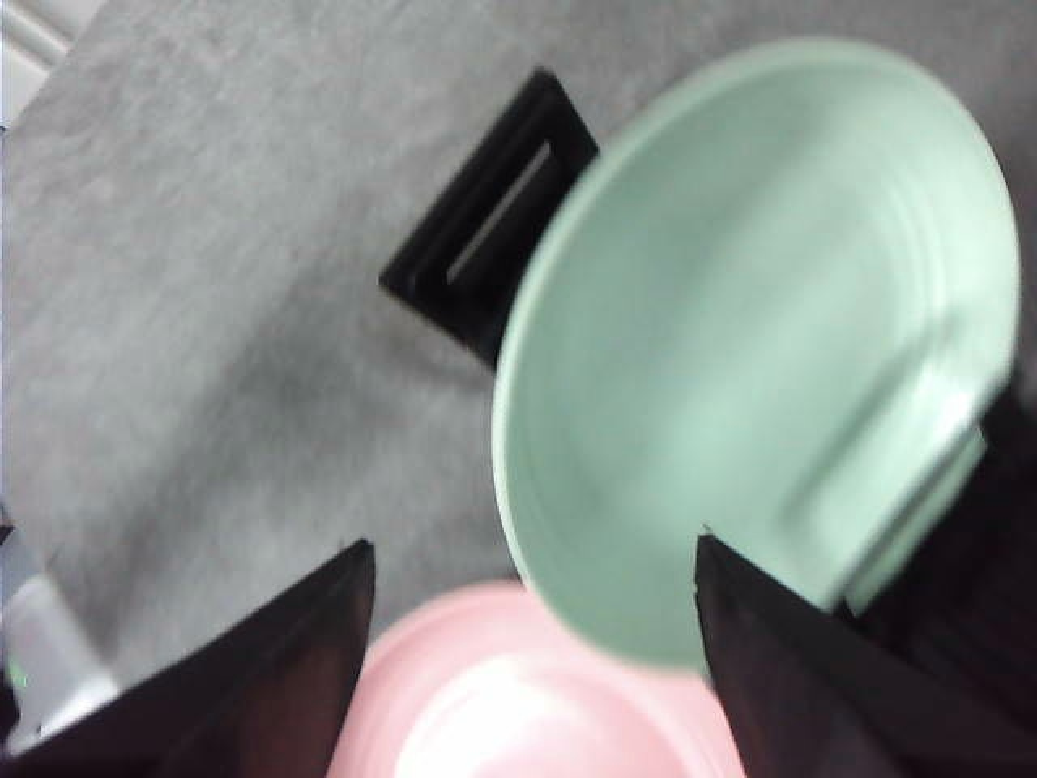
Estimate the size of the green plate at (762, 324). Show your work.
Physical size ≈ 19.4 cm
Opposite edges: (577, 629), (937, 80)
Apparent size = √((937 − 577)² + (629 − 80)²) = 657 px
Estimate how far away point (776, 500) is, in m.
0.271
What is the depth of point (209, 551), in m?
0.413
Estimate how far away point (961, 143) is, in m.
0.226
